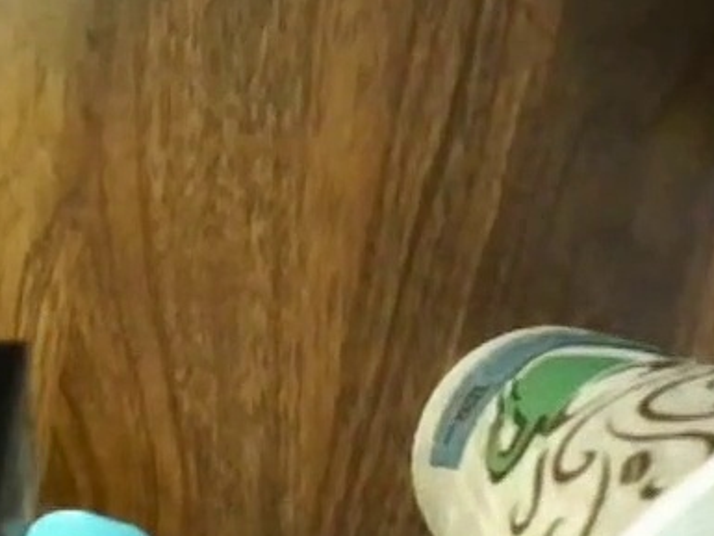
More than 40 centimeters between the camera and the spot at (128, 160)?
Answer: Nope.
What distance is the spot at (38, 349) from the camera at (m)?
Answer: Approximately 0.283 meters.
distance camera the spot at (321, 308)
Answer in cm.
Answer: 29.8 centimeters.
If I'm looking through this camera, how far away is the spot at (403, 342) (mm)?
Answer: About 304 millimeters.
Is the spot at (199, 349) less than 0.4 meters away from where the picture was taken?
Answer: Yep.
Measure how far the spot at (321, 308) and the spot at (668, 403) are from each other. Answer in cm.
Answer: About 9.0 centimeters apart.
